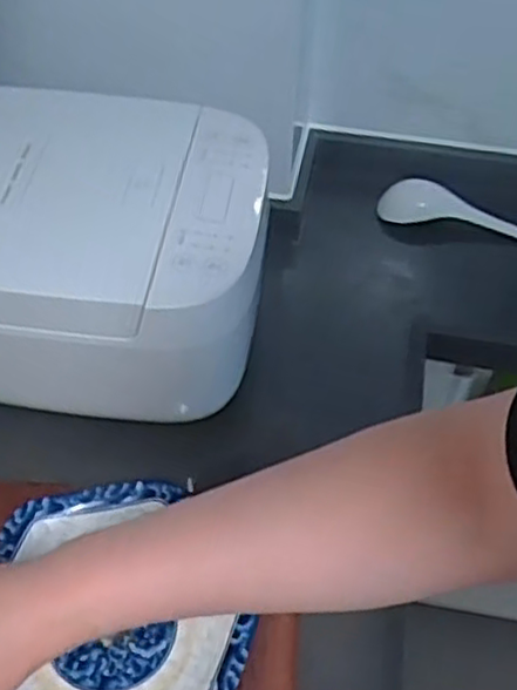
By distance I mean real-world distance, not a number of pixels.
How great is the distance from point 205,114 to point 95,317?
217 millimetres

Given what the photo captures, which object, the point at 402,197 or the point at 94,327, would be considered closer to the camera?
the point at 94,327

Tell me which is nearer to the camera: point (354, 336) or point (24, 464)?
point (24, 464)

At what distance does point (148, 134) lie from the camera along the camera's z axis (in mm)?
665

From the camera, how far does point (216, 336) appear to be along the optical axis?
2.042ft

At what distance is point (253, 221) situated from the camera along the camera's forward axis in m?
0.632

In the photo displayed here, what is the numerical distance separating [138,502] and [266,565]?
0.260 meters

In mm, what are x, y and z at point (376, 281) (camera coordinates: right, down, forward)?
(131, -70, 883)

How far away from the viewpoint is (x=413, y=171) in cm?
91.1

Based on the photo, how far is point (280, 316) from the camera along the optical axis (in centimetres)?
88.4

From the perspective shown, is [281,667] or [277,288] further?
[277,288]

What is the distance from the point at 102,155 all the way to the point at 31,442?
304 millimetres

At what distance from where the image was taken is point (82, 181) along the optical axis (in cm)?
64.6

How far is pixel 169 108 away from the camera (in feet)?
2.258

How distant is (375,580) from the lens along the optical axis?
0.387 meters

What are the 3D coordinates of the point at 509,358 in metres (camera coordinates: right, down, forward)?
(0.257, 0.014, 0.812)

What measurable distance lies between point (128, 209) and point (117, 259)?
0.056 metres

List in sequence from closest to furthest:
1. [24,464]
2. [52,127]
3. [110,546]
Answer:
[110,546], [52,127], [24,464]

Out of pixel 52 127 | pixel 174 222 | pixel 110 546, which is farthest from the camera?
pixel 52 127

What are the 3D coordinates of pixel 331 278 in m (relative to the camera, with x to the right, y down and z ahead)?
(0.081, -0.073, 0.885)

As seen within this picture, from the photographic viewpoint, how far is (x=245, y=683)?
560 millimetres

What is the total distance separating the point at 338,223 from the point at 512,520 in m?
0.590

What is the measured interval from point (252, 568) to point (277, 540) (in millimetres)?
19
